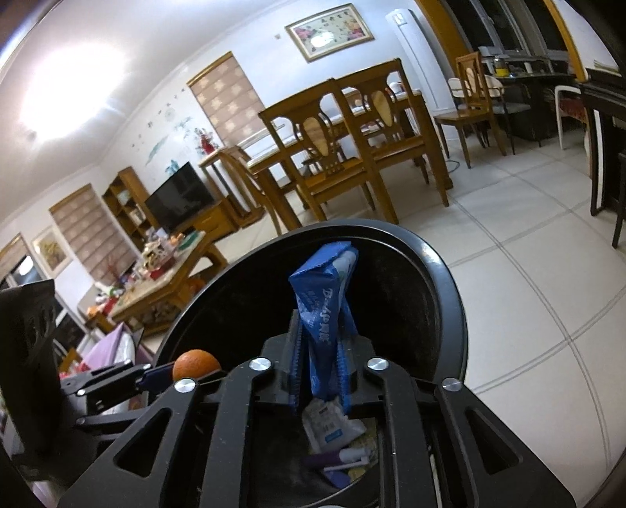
Between the spot at (154, 110) and the cluttered coffee table @ (156, 281), which is nearer the lens? Answer: The cluttered coffee table @ (156, 281)
Let me know the depth of the blue packet @ (324, 301). [m] Round it. Answer: 0.1 metres
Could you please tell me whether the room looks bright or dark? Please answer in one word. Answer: Bright
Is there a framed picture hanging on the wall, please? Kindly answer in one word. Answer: Yes
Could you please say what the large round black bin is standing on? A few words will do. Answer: On the tiled floor
